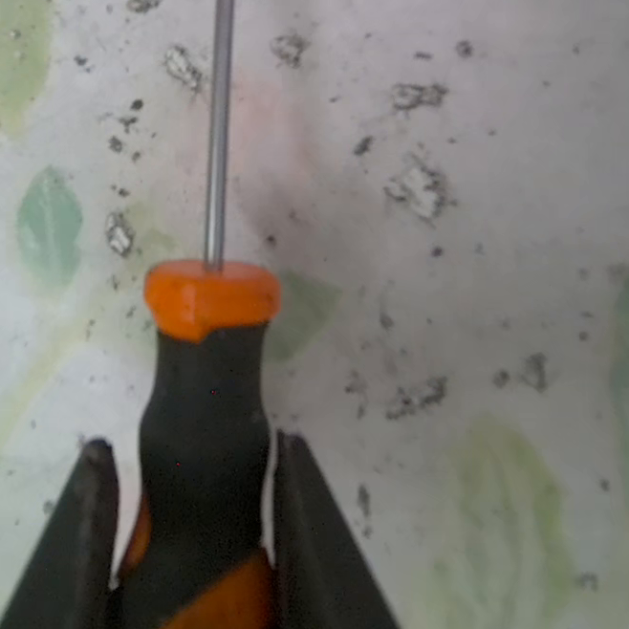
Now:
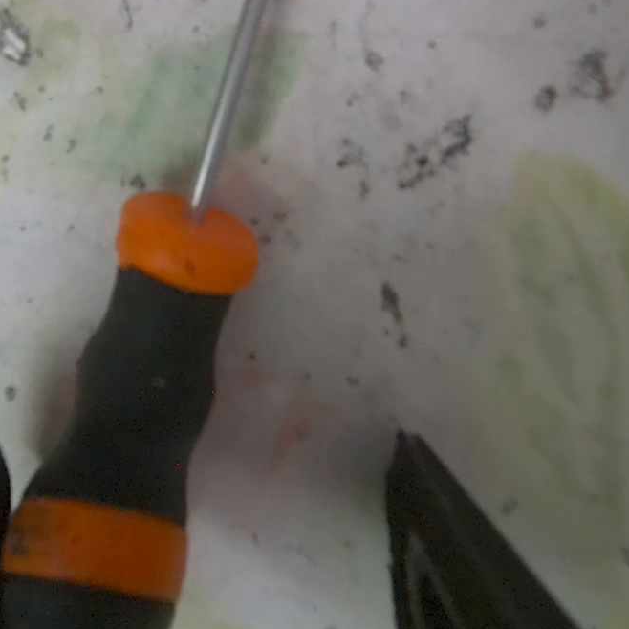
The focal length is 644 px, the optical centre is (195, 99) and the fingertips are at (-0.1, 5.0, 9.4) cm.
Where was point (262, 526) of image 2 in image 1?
out of view
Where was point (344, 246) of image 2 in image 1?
[338, 450]
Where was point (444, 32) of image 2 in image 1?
[439, 314]
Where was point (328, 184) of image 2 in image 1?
[335, 401]
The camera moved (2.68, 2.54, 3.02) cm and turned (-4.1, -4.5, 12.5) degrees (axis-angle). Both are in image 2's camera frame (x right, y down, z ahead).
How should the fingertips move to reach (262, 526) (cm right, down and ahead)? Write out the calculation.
In image 1: out of view, so can't triangulate
Estimated depth ≈ 10.1 cm
Right of the camera ≈ 1.1 cm
Down from the camera ≈ 6.3 cm
Offset = (right, down, depth) - fingertips = (1.1, 6.3, 10.1) - (-0.1, 5.0, 9.4) = (1.2, 1.3, 0.7) cm
Between the fingers? maybe
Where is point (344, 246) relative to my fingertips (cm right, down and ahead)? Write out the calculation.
In image 1: (338, 450)
Lens distortion: small, but non-square pixels can throw off triangulation
Estimated depth ≈ 9.2 cm
Right of the camera = (x - centre x) × depth / focal length = (344 - 195) × 9.2 / 644 = 2.1 cm
Down from the camera = (y - centre y) × depth / focal length = (246 - 99) × 9.2 / 644 = 2.1 cm
Offset = (right, down, depth) - fingertips = (2.1, 2.1, 9.2) - (-0.1, 5.0, 9.4) = (2.2, -2.9, -0.2) cm
Between the fingers? no
